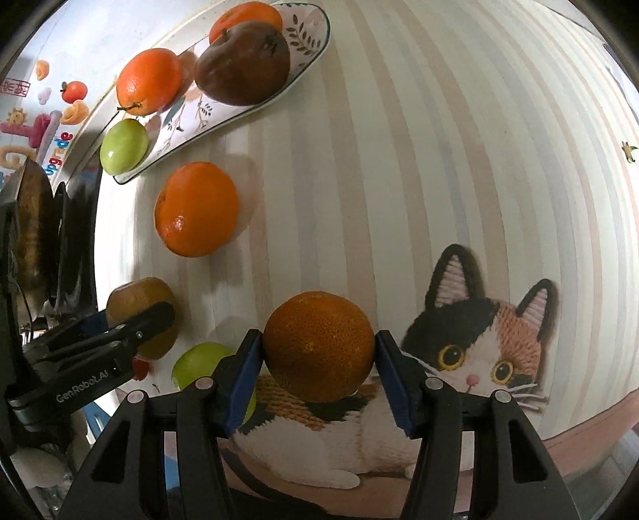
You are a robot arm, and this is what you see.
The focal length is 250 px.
Input: If the photo were cut vertically halfway between the dark orange located at (319, 346) and the whole green apple, would the whole green apple be on the left or right piece?
Output: Left
Input: If the arm on the image's left takes whichever of the two is further left, which does it take, the whole green apple or the dark orange located at (319, 346)?
Output: The whole green apple
